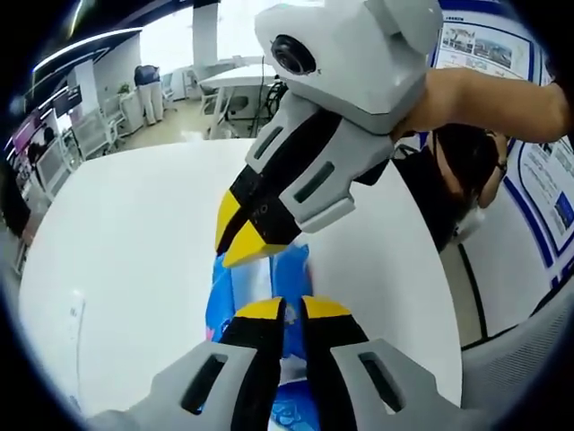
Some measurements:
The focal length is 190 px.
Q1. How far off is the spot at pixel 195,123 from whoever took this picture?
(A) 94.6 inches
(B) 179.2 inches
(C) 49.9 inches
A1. A

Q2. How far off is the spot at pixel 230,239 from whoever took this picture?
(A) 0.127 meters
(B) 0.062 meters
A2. A

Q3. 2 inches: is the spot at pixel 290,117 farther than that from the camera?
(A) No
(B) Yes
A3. B

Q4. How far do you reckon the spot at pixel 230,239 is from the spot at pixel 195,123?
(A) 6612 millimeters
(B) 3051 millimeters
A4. B

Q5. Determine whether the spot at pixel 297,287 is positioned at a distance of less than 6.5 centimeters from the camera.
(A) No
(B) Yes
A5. A

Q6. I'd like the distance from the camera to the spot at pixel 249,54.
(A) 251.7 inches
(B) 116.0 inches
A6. B

